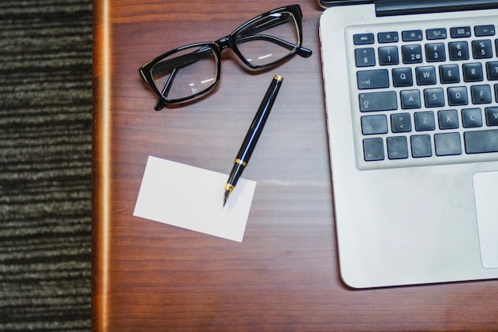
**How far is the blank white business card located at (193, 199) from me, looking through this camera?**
62.4 centimetres

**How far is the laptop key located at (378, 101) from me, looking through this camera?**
60.7 centimetres

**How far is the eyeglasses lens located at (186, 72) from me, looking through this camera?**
64.2 centimetres

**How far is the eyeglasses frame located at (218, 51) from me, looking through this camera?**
63.4 centimetres

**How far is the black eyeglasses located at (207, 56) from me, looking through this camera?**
63.9 centimetres

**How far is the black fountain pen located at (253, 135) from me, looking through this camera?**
62.3 centimetres

